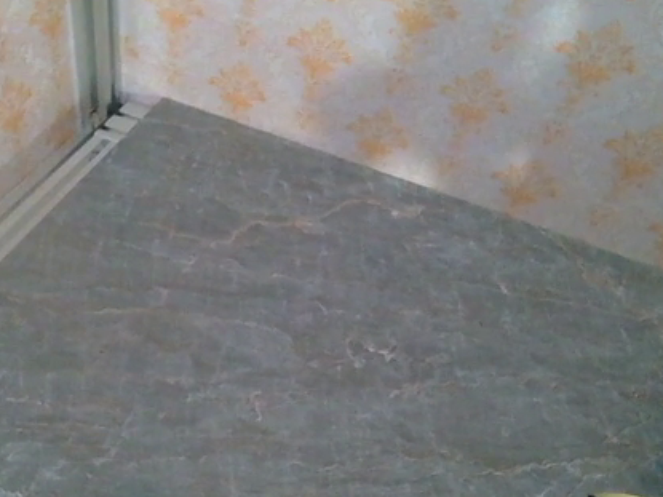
The point at <419, 218> further away than the point at <200, 330>?
Yes.
Can you estimate how far the point at <555, 37> is from the point at <535, 422>?
I get 294 millimetres.
what is distance of the point at <387, 90> to the camera
Roughly 584 millimetres from the viewpoint.
Which one is closer to the lens, the point at <555, 37> or the point at <67, 90>, in this image?
Going with the point at <555, 37>.
